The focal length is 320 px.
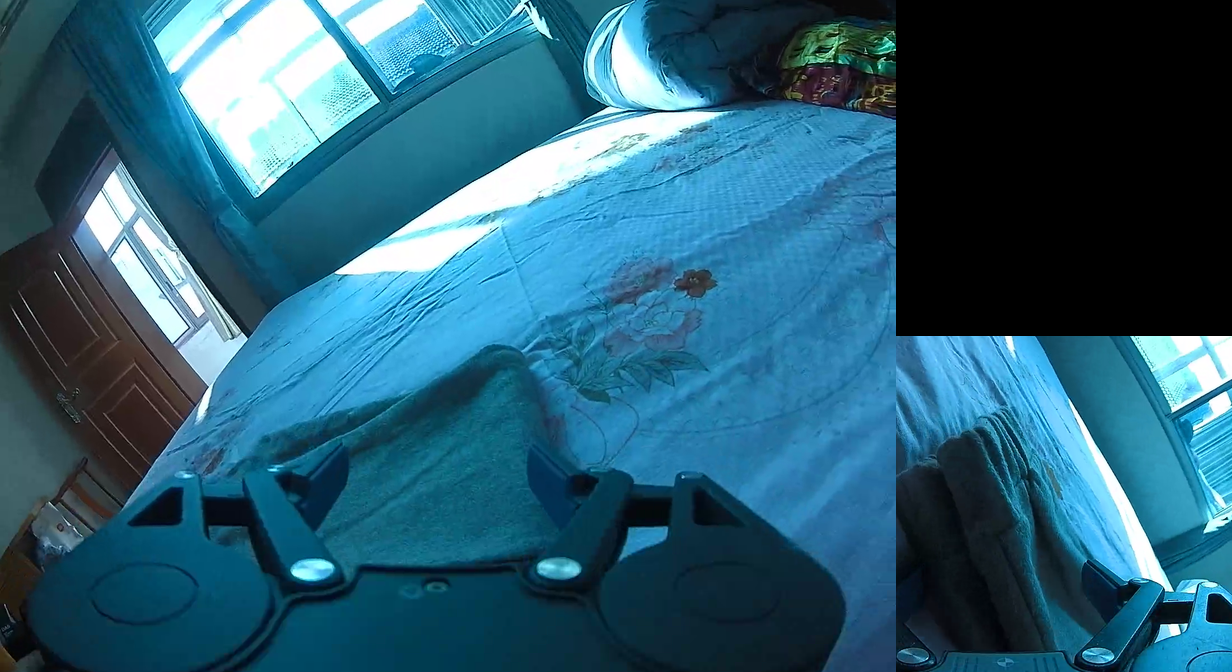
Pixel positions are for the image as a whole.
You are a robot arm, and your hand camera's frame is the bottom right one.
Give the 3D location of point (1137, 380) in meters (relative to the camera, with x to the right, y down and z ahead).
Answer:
(0.453, -0.709, 1.731)

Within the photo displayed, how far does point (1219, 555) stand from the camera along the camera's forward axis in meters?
2.040

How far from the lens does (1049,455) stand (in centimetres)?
44.0

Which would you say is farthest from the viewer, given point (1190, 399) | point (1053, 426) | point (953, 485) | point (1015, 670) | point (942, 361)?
point (1190, 399)

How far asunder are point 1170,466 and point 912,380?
75.65 inches

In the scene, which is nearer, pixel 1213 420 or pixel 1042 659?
pixel 1042 659

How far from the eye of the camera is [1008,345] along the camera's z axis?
556 millimetres

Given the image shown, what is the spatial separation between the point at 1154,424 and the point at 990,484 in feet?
6.112

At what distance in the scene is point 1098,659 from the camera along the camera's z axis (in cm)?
6.5

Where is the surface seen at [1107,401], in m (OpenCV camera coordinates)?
(0.267, -0.587, 1.756)

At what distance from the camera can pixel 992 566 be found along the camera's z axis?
11.6cm

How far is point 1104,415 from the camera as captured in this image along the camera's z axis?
1.778m

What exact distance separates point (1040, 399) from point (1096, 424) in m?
1.252

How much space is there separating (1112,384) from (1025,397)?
140.4 cm

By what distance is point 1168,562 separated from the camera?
2.051 metres

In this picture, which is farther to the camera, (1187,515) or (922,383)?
(1187,515)

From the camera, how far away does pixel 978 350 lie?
0.351 meters
